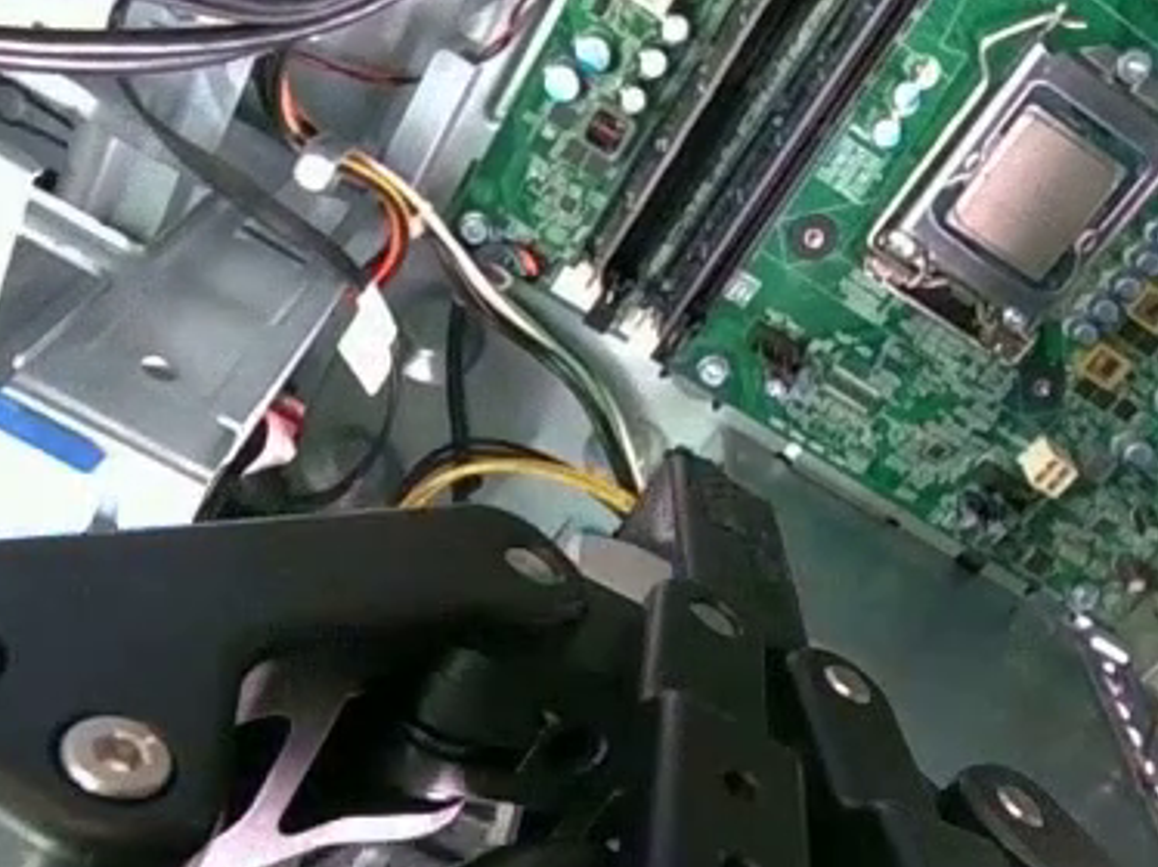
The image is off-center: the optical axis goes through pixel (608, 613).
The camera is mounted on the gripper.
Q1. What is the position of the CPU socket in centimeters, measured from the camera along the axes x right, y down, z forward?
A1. (10.6, -10.7, 28.8)

